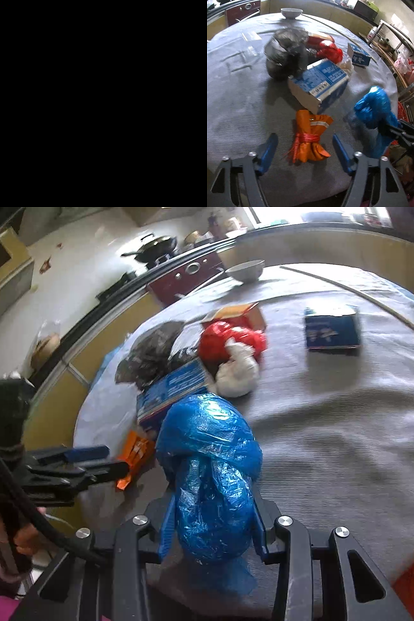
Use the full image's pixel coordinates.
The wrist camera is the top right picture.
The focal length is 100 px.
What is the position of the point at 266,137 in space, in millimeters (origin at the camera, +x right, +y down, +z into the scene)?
(-62, 48, 122)

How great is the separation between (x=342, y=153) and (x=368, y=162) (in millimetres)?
27

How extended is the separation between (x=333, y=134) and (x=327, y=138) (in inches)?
0.50

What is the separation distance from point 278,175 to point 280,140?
53 mm

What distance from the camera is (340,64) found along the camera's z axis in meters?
0.192

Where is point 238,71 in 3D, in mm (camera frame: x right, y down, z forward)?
(-150, -72, 158)

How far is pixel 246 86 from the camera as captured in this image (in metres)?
0.149

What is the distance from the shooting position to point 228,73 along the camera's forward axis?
15.0cm

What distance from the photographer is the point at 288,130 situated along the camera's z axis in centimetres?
13.6

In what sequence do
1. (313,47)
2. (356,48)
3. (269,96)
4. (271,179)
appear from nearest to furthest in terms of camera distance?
(271,179)
(269,96)
(313,47)
(356,48)

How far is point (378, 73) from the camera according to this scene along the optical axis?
11.76 inches

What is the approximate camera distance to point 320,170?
0.392ft

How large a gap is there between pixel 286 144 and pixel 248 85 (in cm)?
12.4

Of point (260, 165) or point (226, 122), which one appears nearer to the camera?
point (260, 165)

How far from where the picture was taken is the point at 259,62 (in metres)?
0.179

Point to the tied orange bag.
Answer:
[310,137]

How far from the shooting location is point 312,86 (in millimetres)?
135

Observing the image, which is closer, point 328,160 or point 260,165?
point 260,165
